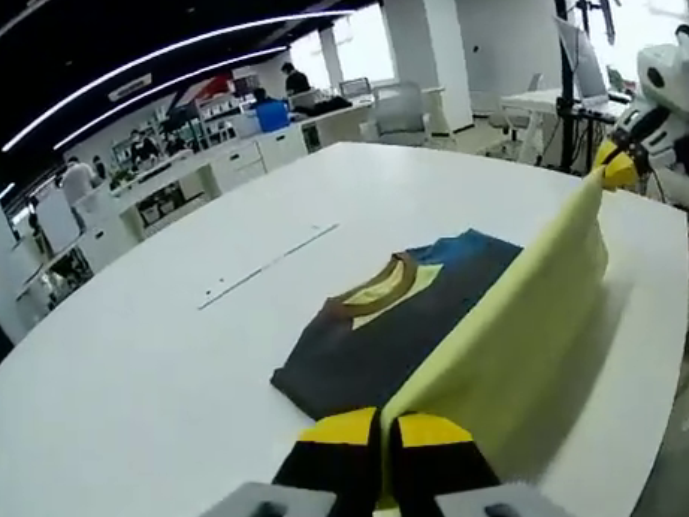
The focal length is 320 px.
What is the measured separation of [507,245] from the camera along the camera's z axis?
397mm

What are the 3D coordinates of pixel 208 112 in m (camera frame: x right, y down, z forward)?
(-2.600, -2.728, 5.081)

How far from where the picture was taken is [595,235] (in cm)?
24.0

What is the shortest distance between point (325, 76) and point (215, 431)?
264.90 inches

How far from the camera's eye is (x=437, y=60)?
3485mm

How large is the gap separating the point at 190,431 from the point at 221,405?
5.0cm

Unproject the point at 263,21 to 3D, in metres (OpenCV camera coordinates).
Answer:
(-1.495, -4.019, 4.125)

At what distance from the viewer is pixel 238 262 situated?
576 millimetres

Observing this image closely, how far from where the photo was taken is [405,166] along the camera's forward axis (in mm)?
793

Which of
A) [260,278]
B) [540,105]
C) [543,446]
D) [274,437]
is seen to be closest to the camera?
[543,446]

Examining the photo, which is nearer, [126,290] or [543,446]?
[543,446]

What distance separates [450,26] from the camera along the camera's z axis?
337.0 cm

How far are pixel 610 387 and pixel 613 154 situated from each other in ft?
0.788

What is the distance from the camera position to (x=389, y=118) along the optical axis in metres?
2.699

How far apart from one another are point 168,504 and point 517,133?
3.709 meters

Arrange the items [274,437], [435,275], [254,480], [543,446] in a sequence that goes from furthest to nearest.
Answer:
[435,275] > [274,437] > [254,480] > [543,446]

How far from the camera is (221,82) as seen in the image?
5.322 m

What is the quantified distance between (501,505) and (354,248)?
0.467 metres

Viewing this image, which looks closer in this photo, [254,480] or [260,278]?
[254,480]

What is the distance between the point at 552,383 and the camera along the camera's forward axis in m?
0.223

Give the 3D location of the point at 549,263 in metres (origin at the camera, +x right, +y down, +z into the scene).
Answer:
(0.130, 0.002, 0.171)

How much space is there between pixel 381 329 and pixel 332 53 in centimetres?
650.6

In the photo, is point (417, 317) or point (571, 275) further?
point (417, 317)
